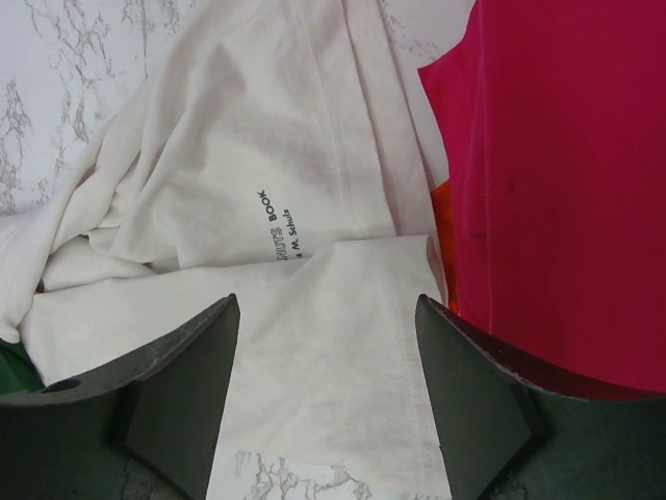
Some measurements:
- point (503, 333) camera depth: 142 mm.
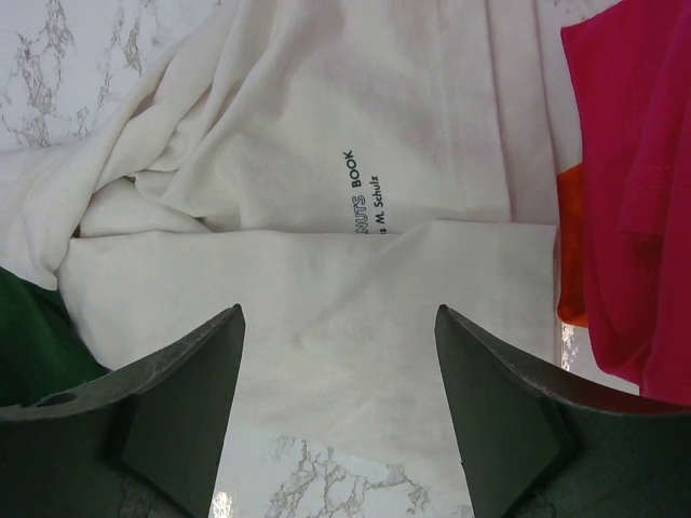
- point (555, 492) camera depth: 68 mm.
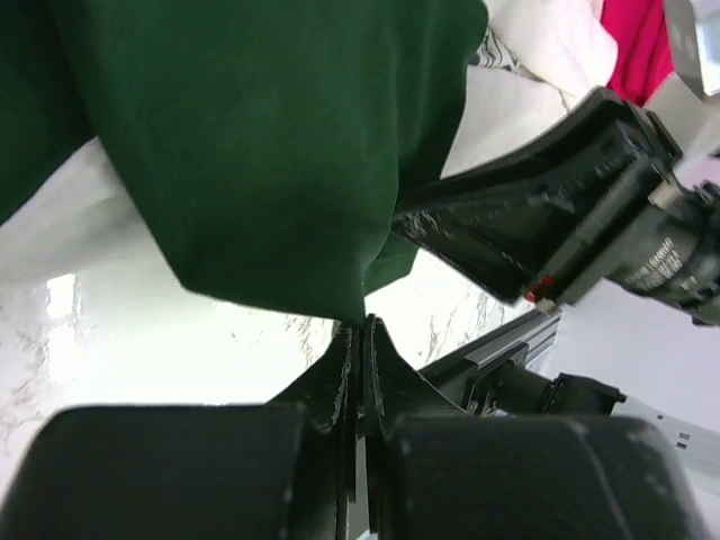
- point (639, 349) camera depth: 750 mm.
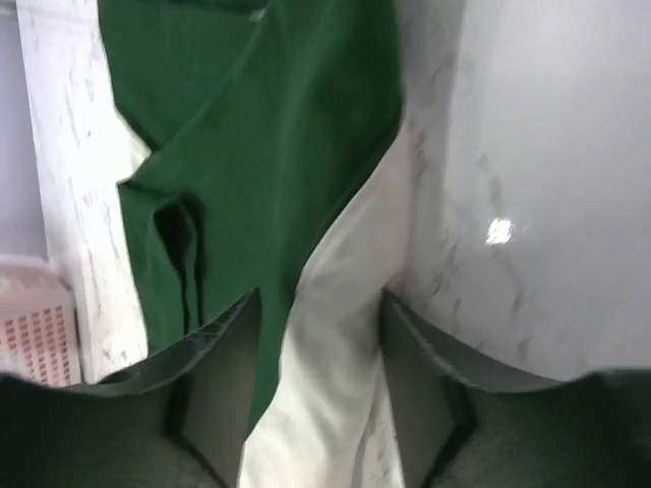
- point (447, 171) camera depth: 128 mm.
